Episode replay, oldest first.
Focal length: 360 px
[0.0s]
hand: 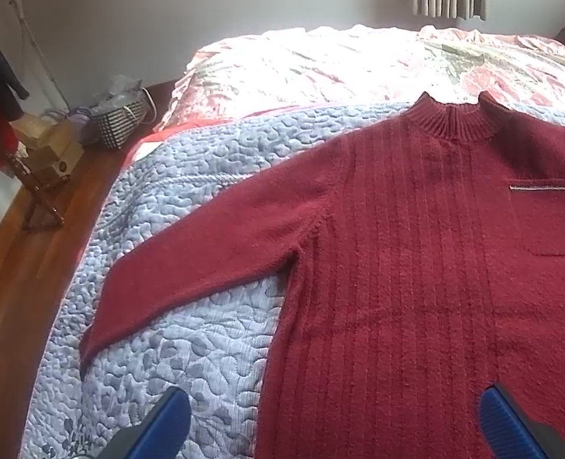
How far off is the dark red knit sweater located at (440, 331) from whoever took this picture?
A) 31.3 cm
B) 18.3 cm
A)
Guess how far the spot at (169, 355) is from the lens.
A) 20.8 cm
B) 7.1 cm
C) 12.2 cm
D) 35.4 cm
D)
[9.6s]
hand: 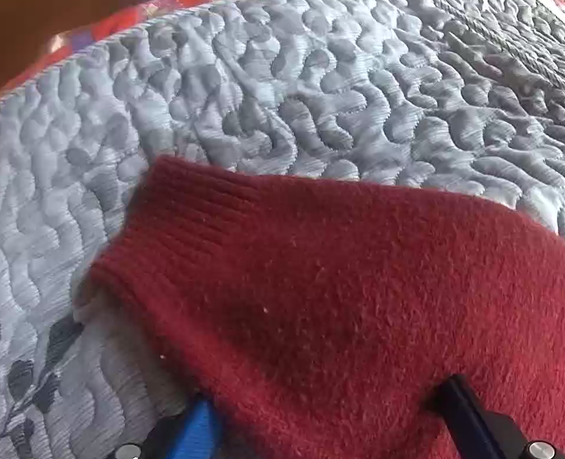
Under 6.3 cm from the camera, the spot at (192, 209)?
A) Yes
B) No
B)
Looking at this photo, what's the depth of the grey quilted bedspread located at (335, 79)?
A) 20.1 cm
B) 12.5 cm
A)
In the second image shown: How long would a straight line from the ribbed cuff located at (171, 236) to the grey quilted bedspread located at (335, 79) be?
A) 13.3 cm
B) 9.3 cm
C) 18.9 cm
A)
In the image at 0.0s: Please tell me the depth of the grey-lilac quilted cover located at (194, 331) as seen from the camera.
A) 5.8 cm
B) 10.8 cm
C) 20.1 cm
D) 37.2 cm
D)
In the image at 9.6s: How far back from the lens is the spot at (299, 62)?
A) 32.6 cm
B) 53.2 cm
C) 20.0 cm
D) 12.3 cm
C)
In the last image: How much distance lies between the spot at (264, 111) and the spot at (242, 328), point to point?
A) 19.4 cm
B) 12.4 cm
B)
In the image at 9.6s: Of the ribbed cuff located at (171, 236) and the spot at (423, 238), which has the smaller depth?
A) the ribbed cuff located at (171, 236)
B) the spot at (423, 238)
B)
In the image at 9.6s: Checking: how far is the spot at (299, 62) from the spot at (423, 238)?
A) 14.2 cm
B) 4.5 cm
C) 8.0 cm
A)
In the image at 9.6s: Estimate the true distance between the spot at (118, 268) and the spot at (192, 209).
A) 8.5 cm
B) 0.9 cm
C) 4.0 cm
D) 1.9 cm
C)
